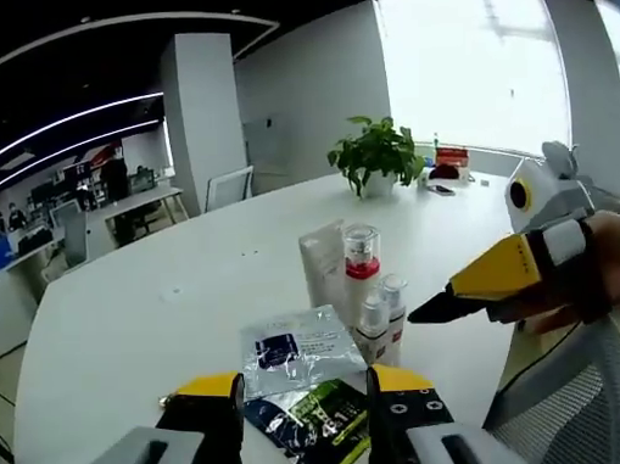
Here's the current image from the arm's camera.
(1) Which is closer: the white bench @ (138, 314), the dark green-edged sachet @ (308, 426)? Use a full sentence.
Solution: Between the white bench @ (138, 314) and the dark green-edged sachet @ (308, 426), the one closer to the camera is the dark green-edged sachet.
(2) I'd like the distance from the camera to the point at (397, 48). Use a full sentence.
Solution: The point at (397, 48) has a depth from the camera of 1.99 metres.
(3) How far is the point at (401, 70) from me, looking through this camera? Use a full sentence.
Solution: Measured from the camera, the point at (401, 70) is 2.08 metres away.
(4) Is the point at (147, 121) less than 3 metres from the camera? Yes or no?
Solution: No
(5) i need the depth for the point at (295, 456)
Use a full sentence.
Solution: From the lens, the point at (295, 456) is about 0.19 metres away.
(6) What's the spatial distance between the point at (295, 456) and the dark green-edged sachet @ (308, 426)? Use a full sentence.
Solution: A straight line from the point at (295, 456) to the dark green-edged sachet @ (308, 426) would be 0.04 metres long.
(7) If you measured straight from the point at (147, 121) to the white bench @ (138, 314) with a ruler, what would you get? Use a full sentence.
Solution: distance from the point at (147, 121) to the white bench @ (138, 314) is roughly 5.94 metres
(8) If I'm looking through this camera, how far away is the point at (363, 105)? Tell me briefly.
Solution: The camera depth at the point at (363, 105) is 2.45 metres.
